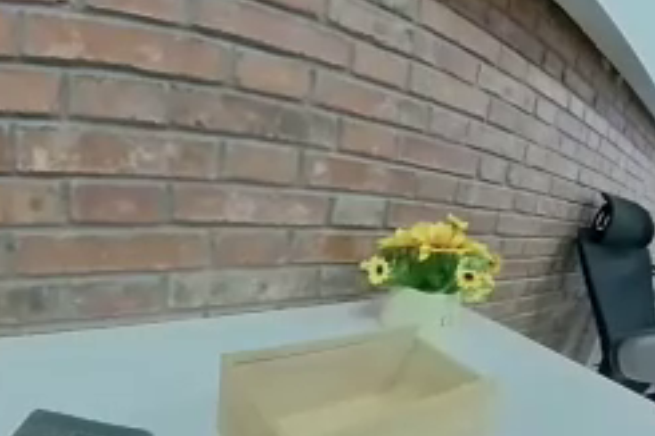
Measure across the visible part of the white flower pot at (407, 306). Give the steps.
Real span ~ 11.2 cm
Edges: (383, 306), (458, 312)
Span in the image = sqrt((458 - 383)**2 + (312 - 306)**2) = 75 px
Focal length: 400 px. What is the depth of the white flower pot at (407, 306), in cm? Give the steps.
Depth = focal length * real span / span in the image = 400 * 11.2 / 75 = 59.7 cm
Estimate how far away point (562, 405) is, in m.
0.471
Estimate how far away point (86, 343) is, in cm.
42.3
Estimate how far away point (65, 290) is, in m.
0.422
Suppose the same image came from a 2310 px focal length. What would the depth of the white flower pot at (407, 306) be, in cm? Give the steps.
Depth = focal length * real span / span in the image = 2310 * 11.2 / 75 = 345.0 cm
